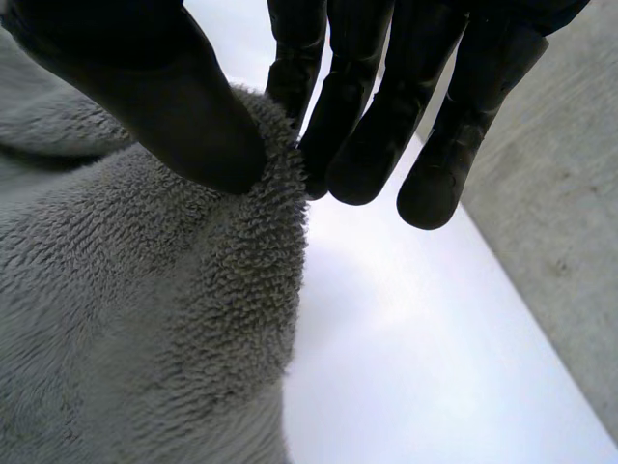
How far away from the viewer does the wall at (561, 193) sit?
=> Maybe 55.8 centimeters.
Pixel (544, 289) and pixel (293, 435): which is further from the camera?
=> Pixel (544, 289), it's more distant.
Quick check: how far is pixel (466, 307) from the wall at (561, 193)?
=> About 22.0 centimeters, straight-line.
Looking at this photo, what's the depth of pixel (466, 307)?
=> Estimated at 55.1 centimeters.
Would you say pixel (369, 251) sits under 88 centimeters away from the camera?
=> yes
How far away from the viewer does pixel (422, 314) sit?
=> 51.3 centimeters or so.
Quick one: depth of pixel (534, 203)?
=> Approximately 58.6 centimeters.
